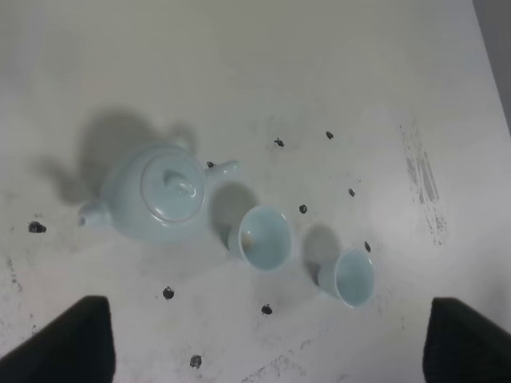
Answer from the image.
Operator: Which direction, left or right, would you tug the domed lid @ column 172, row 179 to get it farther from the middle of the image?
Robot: left
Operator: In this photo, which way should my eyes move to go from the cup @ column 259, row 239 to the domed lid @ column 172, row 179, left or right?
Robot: left
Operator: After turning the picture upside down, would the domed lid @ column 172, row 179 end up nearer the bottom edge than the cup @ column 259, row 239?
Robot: yes
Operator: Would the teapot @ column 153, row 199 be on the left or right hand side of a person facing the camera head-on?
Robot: right
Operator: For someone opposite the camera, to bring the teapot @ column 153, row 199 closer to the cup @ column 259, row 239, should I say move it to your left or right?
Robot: left
